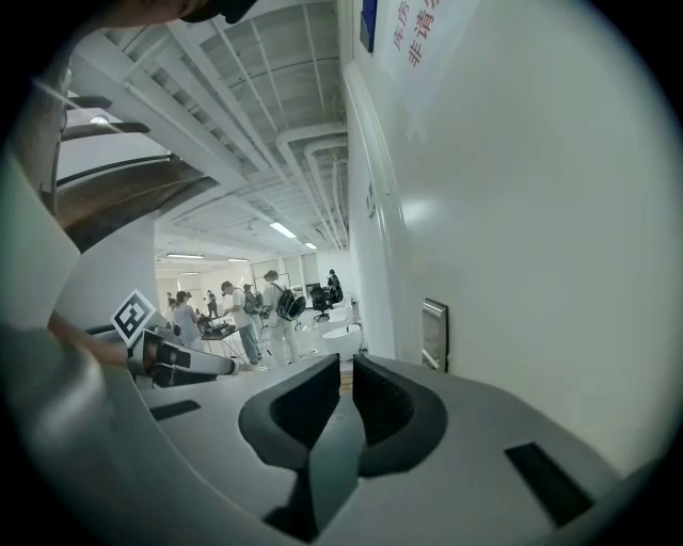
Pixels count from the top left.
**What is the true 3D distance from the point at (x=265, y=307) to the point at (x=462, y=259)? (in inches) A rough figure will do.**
104 in

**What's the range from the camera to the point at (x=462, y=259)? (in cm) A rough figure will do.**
17 cm

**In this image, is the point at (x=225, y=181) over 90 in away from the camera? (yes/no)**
No

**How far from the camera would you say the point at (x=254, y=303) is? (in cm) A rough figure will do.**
266 cm

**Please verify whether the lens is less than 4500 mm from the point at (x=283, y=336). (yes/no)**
Yes

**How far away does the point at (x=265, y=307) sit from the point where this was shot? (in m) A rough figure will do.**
2.34 m

